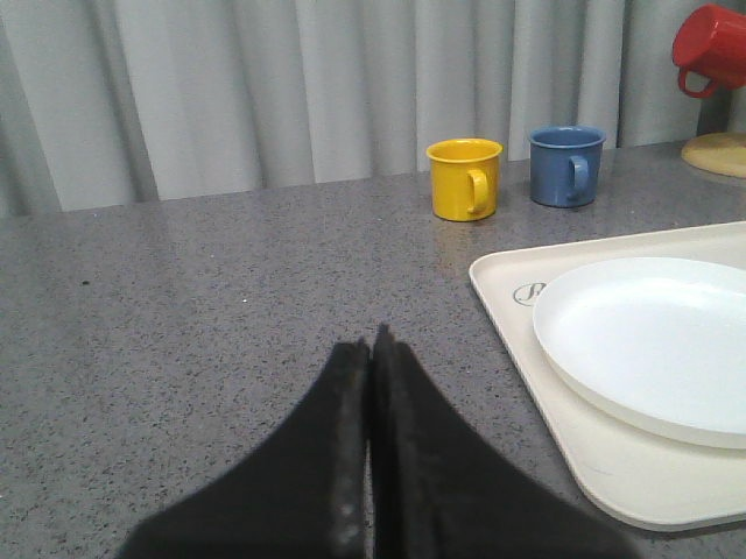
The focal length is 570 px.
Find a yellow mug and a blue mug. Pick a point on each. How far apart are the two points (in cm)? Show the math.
Yellow mug: pixel (464, 163), depth ~ 54.8 cm
Blue mug: pixel (565, 151), depth ~ 56.3 cm
Gap in the image plane ~ 10.2 cm
Depth gap = 56.3 - 54.8 = 1.5 cm
Distance = sqrt(gap in the image plane**2 + depth gap**2) = sqrt(10.2**2 + 1.5**2) = 10.3 cm
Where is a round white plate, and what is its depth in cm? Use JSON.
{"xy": [644, 334], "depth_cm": 38.5}
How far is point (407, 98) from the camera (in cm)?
71.3
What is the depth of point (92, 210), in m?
0.711
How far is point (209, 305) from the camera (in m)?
0.474
